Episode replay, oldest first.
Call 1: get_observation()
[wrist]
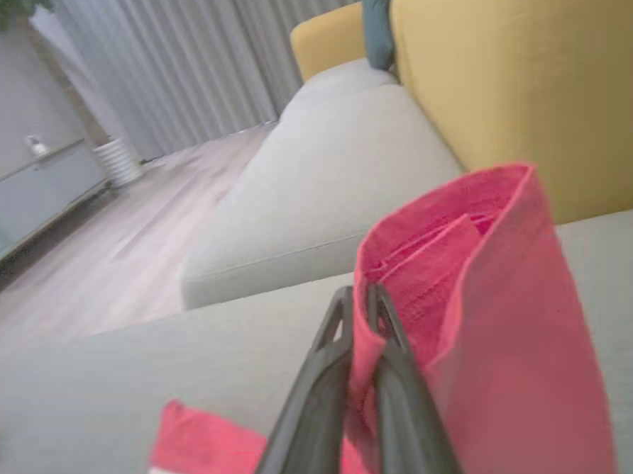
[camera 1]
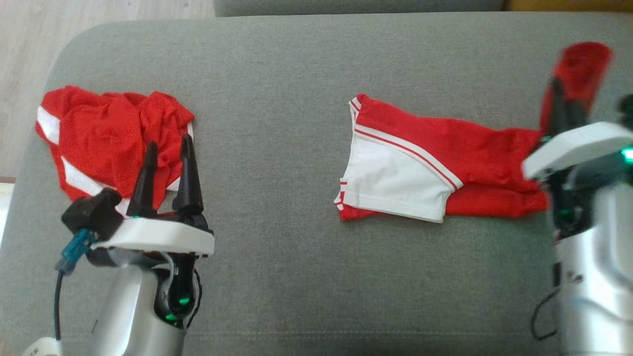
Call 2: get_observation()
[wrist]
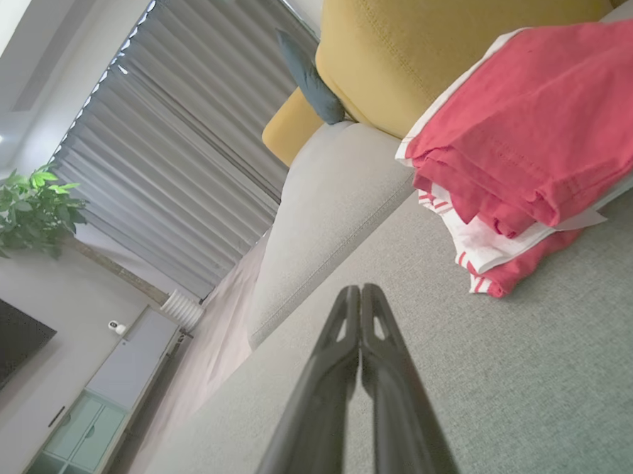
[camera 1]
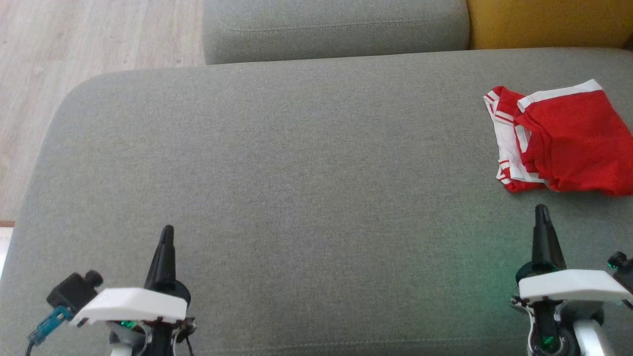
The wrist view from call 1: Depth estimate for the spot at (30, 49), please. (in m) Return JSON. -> {"answer_m": 3.03}
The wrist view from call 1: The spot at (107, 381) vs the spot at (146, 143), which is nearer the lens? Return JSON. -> {"answer": "spot at (107, 381)"}
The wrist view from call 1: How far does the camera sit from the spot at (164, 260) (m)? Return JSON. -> {"answer_m": 1.63}
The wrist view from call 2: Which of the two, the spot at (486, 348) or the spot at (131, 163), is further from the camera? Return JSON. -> {"answer": "spot at (131, 163)"}
